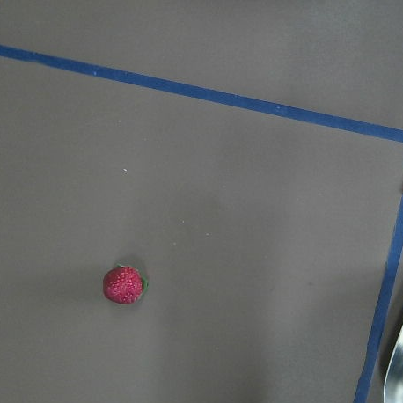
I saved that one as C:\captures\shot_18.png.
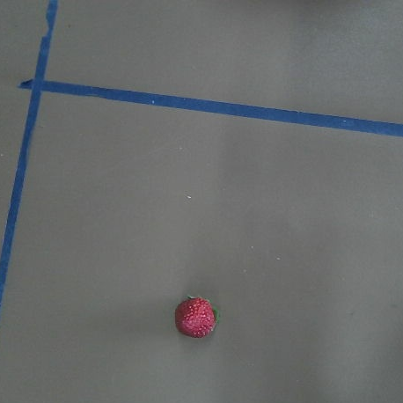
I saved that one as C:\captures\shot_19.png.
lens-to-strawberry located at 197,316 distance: 31.2 cm
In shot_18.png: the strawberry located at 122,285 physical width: 3.3 cm
